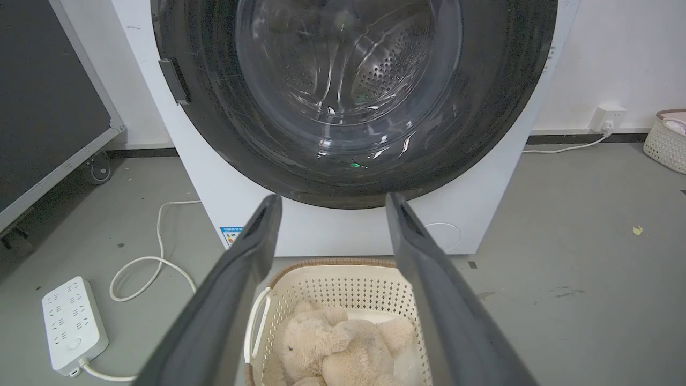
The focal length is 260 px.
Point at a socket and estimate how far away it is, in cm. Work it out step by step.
Position in the image: (611, 113)
Edges: (600, 132), (615, 104)
Size in the image = sqrt((615 - 600)^2 + (132 - 104)^2) = 32 px
Actual size: about 10.8 cm
Distance = focal length * actual size / size in the image = 260 * 10.8 / 32 = 87.8 cm
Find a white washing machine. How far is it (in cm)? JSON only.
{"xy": [336, 102], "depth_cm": 44.1}
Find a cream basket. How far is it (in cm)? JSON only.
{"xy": [360, 284], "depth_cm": 50.9}
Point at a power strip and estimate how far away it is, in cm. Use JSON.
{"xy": [75, 330], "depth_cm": 52.8}
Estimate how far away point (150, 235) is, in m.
0.768
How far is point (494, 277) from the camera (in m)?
0.602
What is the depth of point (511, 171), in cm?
46.4
